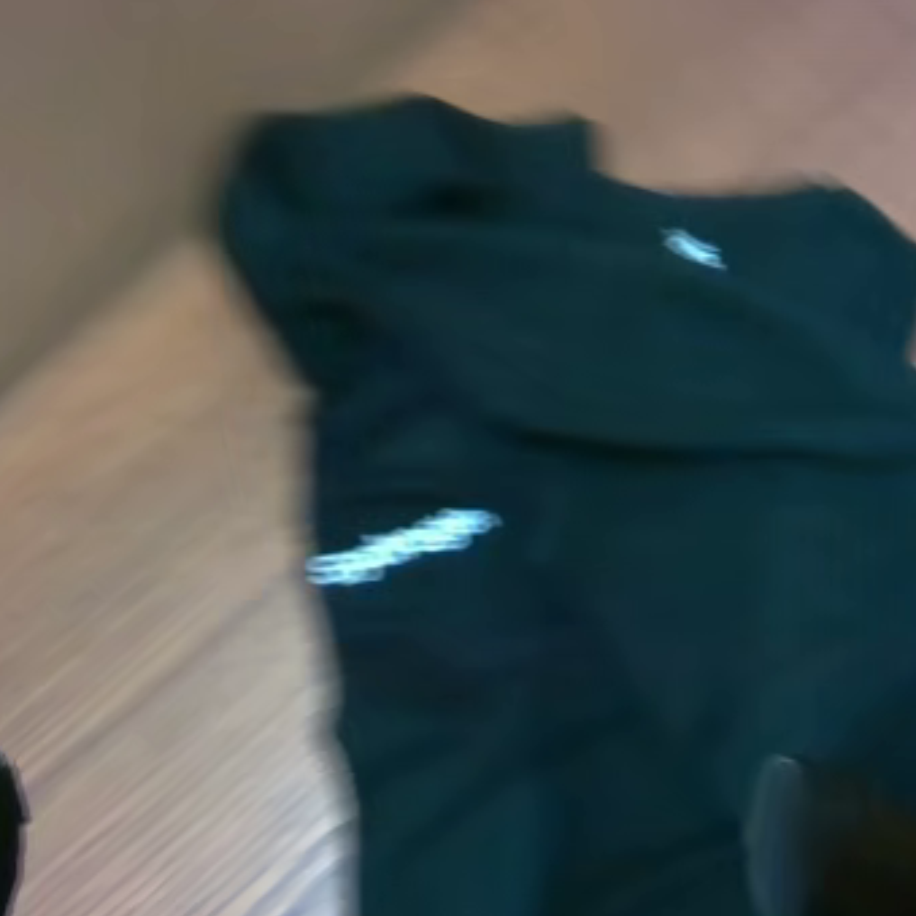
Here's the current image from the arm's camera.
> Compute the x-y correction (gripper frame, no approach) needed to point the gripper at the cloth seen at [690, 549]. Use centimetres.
Right by 9.1 centimetres and down by 5.8 centimetres
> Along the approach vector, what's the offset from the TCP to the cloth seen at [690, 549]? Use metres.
0.160 metres
